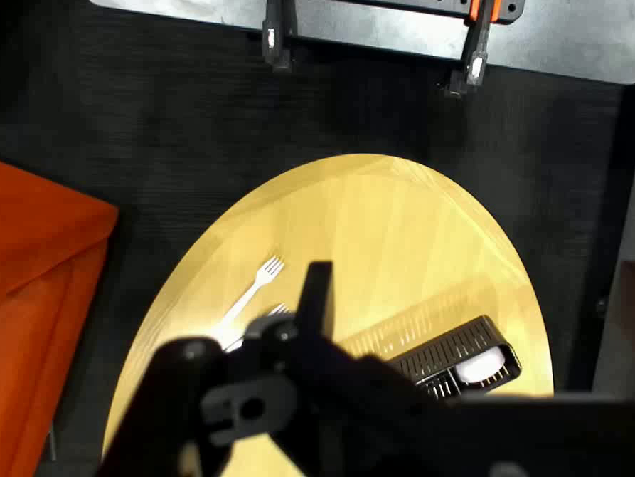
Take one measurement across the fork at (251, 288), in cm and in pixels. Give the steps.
Actual size: about 13.3 cm
Edge pixels: (221, 319), (280, 260)
Size in pixels = sqrt((280 - 221)^2 + (319 - 260)^2) = 83 px
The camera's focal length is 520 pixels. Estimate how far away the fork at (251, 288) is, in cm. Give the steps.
Depth = focal length * actual size / size in pixels = 520 * 13.3 / 83 = 83.3 cm
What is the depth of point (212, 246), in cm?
79.4
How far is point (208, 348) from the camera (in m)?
0.107
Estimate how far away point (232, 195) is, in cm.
132.2
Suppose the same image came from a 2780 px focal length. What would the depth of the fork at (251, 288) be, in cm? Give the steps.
Depth = focal length * actual size / size in pixels = 2780 * 13.3 / 83 = 445.5 cm
